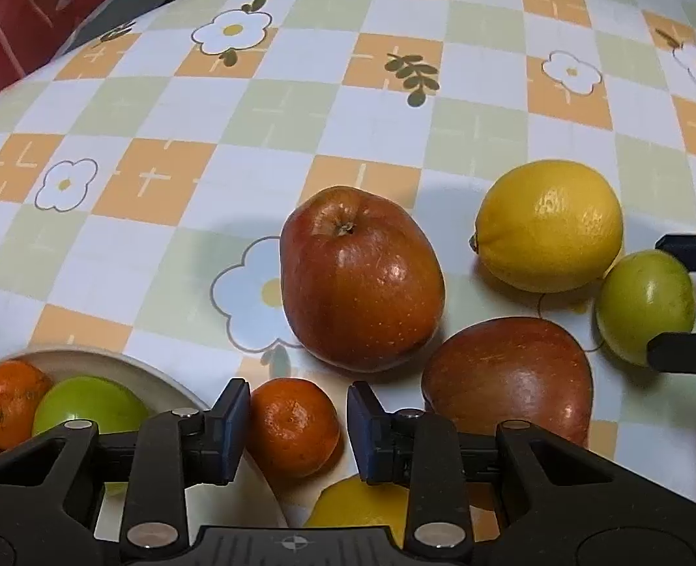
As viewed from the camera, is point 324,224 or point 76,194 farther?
point 76,194

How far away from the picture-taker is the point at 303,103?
264 mm

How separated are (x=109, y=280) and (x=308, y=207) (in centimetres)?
11.4

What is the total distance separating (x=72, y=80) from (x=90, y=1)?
732 mm

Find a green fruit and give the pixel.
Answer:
(88, 410)

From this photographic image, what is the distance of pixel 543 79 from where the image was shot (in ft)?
0.88

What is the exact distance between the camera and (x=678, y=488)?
0.17m

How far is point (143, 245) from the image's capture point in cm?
22.6

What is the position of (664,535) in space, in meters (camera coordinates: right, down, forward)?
(0.047, 0.036, 0.052)

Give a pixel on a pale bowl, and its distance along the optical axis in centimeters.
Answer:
[147,373], 17.0 centimeters

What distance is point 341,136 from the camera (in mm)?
251

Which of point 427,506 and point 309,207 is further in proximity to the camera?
point 309,207

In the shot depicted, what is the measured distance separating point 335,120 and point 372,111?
0.02 metres

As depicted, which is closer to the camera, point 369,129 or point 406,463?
point 406,463

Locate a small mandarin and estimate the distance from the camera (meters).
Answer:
[296, 426], 0.158 meters

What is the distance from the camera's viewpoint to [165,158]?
0.821ft

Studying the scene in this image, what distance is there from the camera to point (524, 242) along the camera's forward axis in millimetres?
175

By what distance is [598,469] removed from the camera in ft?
0.25

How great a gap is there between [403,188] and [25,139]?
25.0 centimetres

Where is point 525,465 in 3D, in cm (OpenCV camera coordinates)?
(3.3, 3.3, 8.1)
